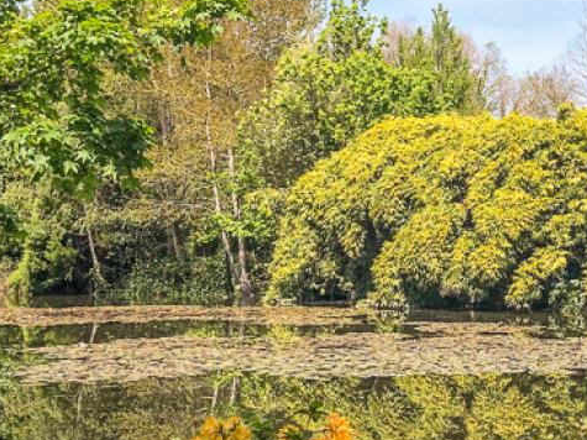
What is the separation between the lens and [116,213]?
25.6m

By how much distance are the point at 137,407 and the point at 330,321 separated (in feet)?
29.0

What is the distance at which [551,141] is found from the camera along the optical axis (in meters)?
18.0

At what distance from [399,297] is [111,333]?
6378 millimetres

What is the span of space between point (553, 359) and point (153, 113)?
52.8ft

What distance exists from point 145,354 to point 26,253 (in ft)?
43.6

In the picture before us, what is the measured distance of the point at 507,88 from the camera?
44762 mm

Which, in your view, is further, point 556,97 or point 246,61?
point 556,97

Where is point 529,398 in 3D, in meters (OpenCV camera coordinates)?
(2.52, 1.92, 9.58)

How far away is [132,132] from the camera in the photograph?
8.51 m

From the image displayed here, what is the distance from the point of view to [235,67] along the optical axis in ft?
80.1

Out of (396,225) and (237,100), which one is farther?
(237,100)

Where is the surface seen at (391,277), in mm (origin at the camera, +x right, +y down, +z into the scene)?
(2159, 1260, 20261)

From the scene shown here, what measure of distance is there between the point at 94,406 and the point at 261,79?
53.1 feet

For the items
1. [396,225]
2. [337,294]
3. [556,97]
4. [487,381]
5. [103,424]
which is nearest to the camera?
[103,424]

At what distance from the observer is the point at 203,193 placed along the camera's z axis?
25313 mm

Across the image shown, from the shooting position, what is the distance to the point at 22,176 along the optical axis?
1001 inches

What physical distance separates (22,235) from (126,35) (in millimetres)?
3744

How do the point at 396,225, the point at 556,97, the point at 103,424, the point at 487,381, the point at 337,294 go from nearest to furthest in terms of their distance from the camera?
the point at 103,424, the point at 487,381, the point at 396,225, the point at 337,294, the point at 556,97

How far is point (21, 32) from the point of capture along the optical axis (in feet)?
30.8

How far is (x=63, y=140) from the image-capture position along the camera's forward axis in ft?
26.2

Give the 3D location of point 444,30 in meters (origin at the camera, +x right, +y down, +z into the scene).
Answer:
(5.56, -6.98, 33.81)

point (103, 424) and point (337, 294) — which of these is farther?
point (337, 294)
